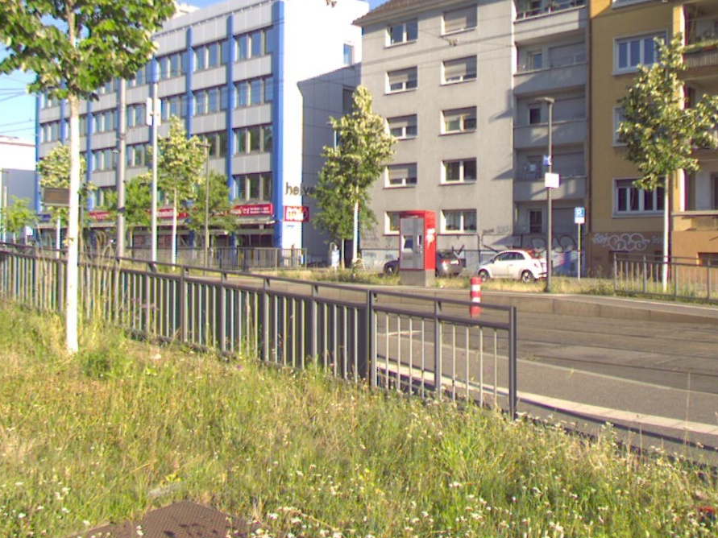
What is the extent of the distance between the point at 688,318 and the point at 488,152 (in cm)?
2940

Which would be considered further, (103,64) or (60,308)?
(60,308)

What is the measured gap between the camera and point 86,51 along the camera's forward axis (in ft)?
27.4

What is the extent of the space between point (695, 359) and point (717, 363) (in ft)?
1.11

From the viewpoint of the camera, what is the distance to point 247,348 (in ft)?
25.2

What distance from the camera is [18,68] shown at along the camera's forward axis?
7510 mm

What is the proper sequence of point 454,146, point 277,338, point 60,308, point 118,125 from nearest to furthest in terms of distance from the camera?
point 277,338, point 60,308, point 454,146, point 118,125

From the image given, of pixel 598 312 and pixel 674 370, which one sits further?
pixel 598 312

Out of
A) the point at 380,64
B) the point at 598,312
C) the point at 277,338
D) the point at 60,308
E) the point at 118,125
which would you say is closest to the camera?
the point at 277,338

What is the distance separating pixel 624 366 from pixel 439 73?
37513 mm

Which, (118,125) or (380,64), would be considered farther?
(118,125)

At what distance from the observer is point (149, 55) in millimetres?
8056

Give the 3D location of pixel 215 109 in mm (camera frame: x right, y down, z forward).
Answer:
(-10613, -11551, 59273)

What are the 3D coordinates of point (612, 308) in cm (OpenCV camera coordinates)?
(481, 71, 1523)

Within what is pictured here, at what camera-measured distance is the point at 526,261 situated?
35968 mm

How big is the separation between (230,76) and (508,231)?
2600 centimetres

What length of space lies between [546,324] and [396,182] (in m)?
34.1

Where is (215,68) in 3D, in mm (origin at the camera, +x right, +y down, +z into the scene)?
(-10675, -14499, 59239)

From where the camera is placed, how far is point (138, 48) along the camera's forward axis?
27.7 ft

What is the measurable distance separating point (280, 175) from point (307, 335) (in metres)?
47.7

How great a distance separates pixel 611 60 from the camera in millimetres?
38052

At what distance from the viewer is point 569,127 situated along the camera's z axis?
39.6m

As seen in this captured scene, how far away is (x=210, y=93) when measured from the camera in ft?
197
